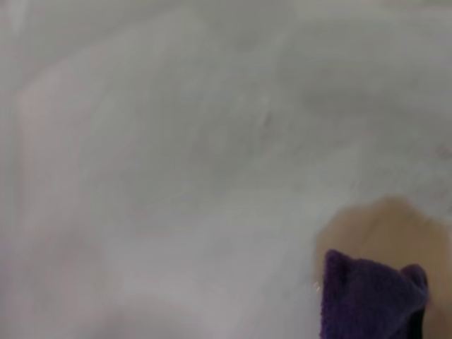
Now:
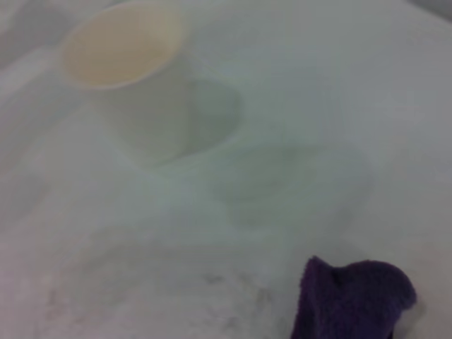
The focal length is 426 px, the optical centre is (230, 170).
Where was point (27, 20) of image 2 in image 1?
out of view
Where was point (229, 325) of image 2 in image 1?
[441, 209]
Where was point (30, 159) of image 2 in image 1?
out of view
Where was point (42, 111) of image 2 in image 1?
out of view
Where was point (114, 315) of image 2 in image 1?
[318, 162]
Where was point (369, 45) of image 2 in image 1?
out of view
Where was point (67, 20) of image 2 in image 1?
out of view
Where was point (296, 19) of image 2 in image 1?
out of view
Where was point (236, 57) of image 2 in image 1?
out of view
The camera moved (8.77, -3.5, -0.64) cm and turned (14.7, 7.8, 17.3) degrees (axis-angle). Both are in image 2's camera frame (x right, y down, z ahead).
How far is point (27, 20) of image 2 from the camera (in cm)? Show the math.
Same point in image 1: out of view, so can't triangulate
Depth by eye ≈ 43.0 cm
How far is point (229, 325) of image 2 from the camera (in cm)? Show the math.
Same point in image 1: (441, 209)
Lens distortion: small
With the camera's turn undone = (441, 209) rotated by (-14.7, -7.8, -17.3) degrees = (398, 261)
Disparity in x = 398 - 229 = 169 px
Pixels from centre = 398 - 230 = 168 px
Depth = (focal length · move right - pixels from centre · move ahead) / disparity = (426 · 8.77 - 168 · (-0.64)) / 169 = (3736.02 - (-107.52)) / 169 = 3843.54 / 169 = 22.7 cm
